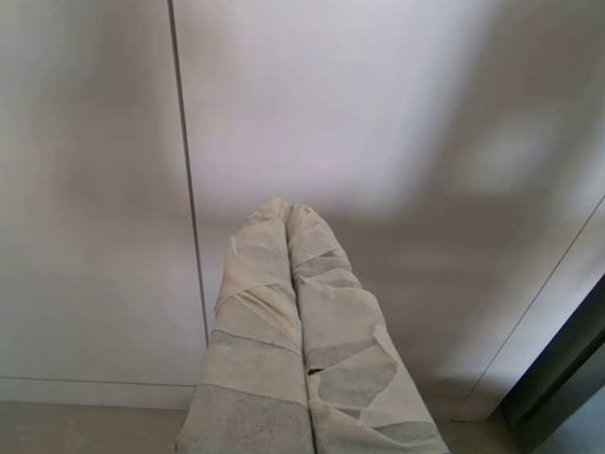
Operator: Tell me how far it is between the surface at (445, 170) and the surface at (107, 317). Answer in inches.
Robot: From the surface at (445, 170) to the surface at (107, 317) it is 20.4 inches.
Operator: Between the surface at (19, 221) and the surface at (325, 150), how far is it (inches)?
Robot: Taking depth into account, the surface at (325, 150) and the surface at (19, 221) are 14.8 inches apart.
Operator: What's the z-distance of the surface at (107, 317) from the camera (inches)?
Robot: Looking through the camera, the surface at (107, 317) is about 30.3 inches away.
